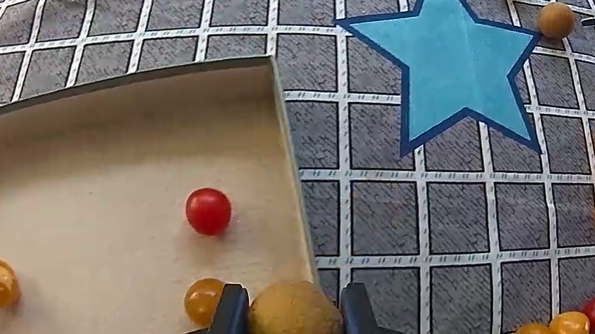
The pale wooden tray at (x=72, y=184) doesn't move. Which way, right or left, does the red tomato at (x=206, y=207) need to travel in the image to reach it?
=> Left
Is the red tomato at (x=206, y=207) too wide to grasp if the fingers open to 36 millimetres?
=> Nope
